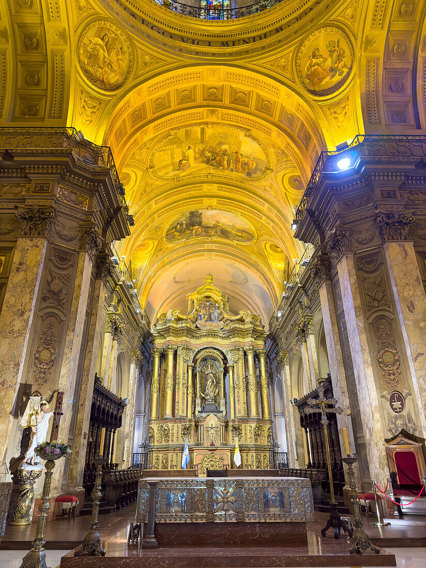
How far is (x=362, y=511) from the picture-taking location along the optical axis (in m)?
8.82

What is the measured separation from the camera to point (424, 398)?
8.82m

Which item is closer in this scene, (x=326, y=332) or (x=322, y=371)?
(x=326, y=332)

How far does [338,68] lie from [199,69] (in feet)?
15.6

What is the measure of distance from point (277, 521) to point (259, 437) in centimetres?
1505

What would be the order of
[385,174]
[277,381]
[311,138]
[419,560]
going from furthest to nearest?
[277,381], [311,138], [385,174], [419,560]

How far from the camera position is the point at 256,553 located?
527 cm

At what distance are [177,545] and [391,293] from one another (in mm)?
7382

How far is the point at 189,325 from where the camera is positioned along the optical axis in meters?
22.7

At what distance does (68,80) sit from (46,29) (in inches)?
56.8

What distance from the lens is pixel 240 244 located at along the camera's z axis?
22828mm

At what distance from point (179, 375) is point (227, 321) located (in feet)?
13.9

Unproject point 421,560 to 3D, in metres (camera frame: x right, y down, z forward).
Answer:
(2.63, 3.49, 5.07)

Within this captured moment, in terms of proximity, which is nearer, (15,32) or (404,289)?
(404,289)

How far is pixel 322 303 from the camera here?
12.3 metres

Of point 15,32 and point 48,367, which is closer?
point 48,367

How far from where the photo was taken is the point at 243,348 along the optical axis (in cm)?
2262

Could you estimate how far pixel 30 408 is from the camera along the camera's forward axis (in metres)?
8.62

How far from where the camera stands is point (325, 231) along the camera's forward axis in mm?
12594

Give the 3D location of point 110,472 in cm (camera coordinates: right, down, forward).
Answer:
(-297, 547, 1166)

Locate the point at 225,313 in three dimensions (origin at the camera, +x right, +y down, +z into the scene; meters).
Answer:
(0.73, 1.75, 23.72)

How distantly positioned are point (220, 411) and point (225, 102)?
49.1ft

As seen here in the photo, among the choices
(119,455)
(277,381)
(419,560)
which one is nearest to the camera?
(419,560)
